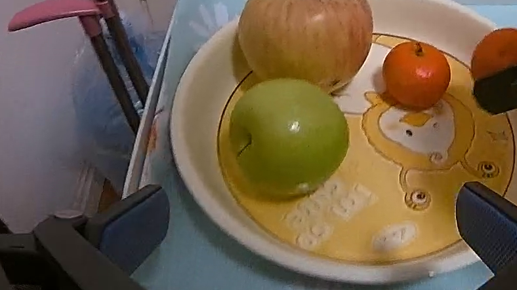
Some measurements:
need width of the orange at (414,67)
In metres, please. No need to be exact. Around 0.04 metres, I'd say.
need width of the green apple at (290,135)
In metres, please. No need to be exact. Around 0.05 metres, I'd say.
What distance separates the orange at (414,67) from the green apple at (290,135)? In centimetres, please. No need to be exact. I'd say 9 centimetres.
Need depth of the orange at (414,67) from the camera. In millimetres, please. I'd say 265 millimetres.
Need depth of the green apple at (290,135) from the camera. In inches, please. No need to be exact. I'd estimate 8 inches.
